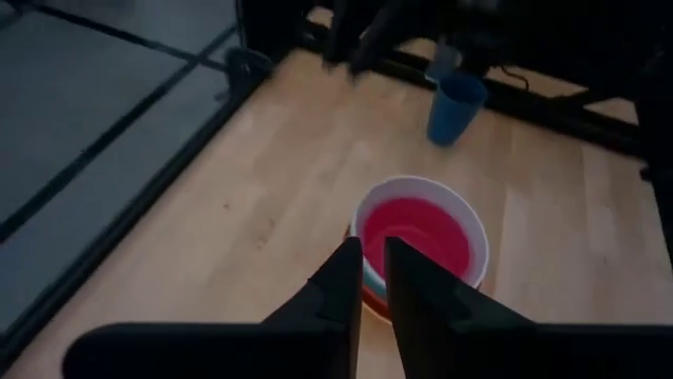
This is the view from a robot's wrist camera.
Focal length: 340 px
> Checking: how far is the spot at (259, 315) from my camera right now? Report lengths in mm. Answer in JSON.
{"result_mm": 403}
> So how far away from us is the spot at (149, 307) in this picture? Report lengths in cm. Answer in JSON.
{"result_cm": 39.4}
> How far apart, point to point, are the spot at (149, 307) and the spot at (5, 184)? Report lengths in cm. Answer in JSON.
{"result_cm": 154.5}
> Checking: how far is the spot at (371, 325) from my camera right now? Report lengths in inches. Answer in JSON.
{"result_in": 16.1}
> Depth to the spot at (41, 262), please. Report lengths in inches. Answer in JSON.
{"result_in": 48.2}
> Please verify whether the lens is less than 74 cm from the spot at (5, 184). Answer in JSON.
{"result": false}
